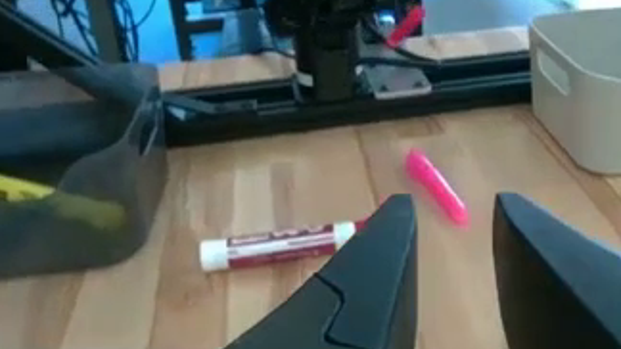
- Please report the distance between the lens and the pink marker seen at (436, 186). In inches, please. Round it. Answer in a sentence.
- The camera depth at the pink marker seen at (436, 186) is 17 in.
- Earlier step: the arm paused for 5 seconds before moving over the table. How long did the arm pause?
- The arm paused for 5 seconds.
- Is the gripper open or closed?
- Open
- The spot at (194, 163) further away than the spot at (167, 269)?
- yes
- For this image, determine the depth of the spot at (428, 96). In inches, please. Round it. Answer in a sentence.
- In camera coordinates, the spot at (428, 96) has a depth of 21 in.
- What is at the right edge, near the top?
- It is a light-colored plastic bin.
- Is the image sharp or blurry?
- Somewhat blurry
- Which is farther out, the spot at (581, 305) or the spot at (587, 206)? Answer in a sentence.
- When the spot at (581, 305) and the spot at (587, 206) are compared by camera distance, the farther is the spot at (587, 206).
